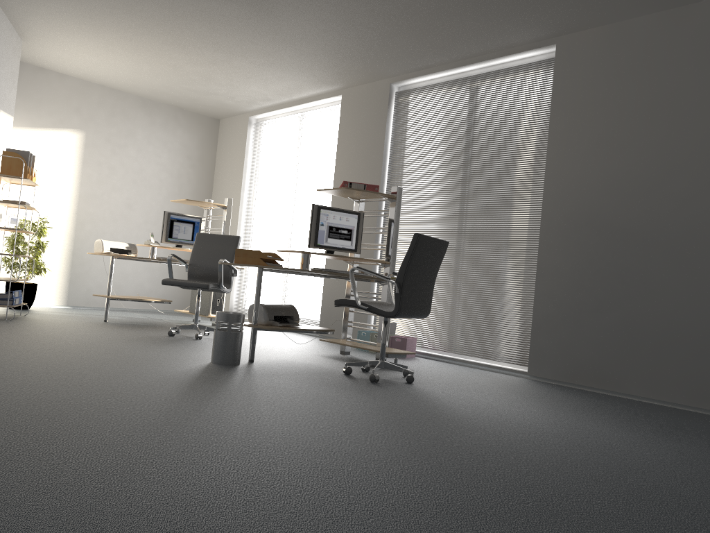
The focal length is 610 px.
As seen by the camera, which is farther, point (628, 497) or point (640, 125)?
point (640, 125)

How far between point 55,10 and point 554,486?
6070 millimetres

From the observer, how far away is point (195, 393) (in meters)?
3.25

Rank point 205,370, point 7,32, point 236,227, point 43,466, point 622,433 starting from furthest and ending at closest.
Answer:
point 236,227 → point 7,32 → point 205,370 → point 622,433 → point 43,466

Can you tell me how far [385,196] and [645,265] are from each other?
2.15 metres

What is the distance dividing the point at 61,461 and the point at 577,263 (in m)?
4.21

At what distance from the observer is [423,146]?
256 inches

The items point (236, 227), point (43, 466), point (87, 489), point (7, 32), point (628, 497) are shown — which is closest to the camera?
point (87, 489)

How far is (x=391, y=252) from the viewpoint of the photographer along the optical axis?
542 cm

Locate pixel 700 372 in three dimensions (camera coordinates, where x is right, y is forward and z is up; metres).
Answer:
(2.44, 4.33, -0.75)

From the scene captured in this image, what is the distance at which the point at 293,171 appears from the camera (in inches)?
325

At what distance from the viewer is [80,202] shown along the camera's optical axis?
26.5 ft

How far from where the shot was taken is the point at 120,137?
27.6 ft

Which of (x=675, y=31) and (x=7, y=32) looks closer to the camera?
(x=675, y=31)

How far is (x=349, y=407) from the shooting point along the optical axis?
10.7 feet

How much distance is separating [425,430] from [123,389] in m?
1.56

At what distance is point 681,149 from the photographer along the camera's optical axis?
456 cm

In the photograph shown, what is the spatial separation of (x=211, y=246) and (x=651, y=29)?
4.41m

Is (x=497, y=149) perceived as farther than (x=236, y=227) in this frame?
No

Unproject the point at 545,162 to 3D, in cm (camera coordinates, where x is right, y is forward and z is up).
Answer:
(168, 544, 92)

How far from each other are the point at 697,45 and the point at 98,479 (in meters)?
4.84

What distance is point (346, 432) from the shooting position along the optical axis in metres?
2.71

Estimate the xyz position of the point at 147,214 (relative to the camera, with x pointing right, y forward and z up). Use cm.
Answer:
(-295, 873, 74)
